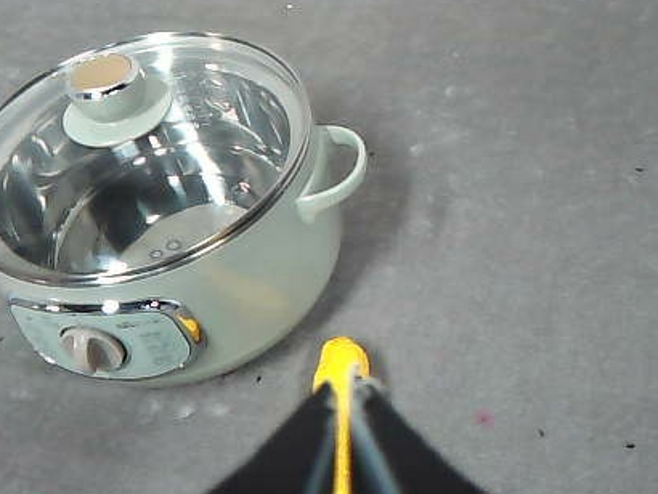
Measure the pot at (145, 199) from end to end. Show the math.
True size: about 21.3 cm
Opposite edges: (6, 295), (311, 123)
Size in pixels = sqrt((311 - 6)^2 + (295 - 123)^2) = 350 px
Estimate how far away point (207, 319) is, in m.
0.44
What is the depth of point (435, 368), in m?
0.50
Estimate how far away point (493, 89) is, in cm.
67.2
